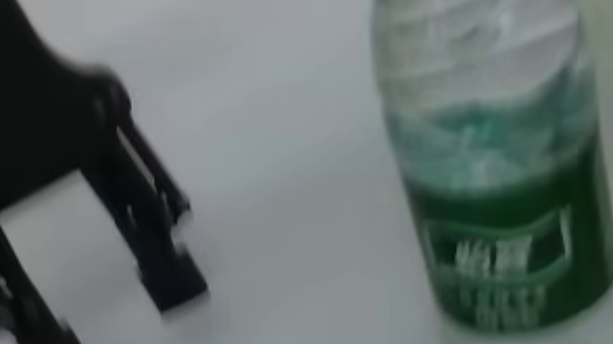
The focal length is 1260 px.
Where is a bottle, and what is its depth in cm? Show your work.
Position in the image: (482, 57)
Edges: (385, 112), (592, 74)
Size in pixels = √((592 - 385)² + (112 - 74)²) = 210 px
Real size ≈ 5.7 cm
Distance from the camera = focal length × real size / size in pixels = 1260 × 5.7 / 210 = 34.2 cm
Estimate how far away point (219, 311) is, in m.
0.47
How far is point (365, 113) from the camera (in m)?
0.56
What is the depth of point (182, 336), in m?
0.47
